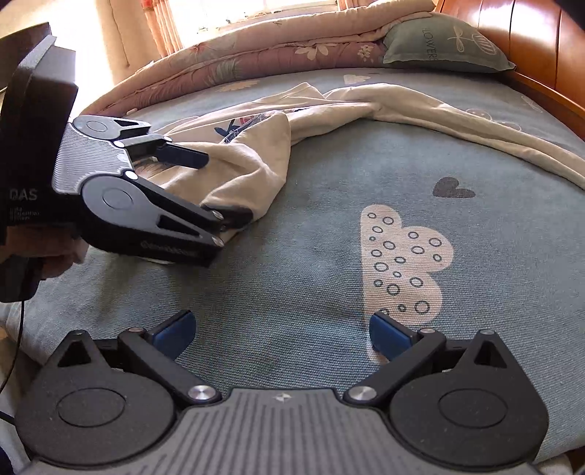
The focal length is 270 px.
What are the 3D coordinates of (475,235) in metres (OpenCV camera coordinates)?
(0.148, -0.012, 0.171)

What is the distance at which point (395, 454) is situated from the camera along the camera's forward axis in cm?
3.7

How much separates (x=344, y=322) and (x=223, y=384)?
79 millimetres

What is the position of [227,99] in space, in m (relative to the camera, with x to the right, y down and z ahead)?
(-0.146, -0.400, 0.633)

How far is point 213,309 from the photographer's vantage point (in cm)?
17.7

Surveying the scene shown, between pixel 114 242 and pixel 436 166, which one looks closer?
pixel 114 242

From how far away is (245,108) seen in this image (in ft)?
1.39

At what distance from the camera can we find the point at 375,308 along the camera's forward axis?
0.15m

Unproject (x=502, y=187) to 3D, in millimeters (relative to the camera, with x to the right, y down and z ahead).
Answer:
(215, -62, 198)

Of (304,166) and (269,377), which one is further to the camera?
(304,166)

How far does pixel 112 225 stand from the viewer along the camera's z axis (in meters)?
0.11

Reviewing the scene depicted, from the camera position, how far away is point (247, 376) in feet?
0.46

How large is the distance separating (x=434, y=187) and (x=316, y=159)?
13.1 centimetres

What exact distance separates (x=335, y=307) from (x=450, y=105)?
0.48 m

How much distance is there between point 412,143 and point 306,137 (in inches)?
5.27

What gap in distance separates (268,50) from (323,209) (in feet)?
2.98

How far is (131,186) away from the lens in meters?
0.14

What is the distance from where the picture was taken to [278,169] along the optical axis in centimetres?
26.2

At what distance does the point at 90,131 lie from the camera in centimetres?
15.1

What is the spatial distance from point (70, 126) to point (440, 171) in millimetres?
331

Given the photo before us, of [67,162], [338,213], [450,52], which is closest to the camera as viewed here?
[67,162]

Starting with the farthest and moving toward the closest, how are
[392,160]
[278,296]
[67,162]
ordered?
1. [392,160]
2. [278,296]
3. [67,162]
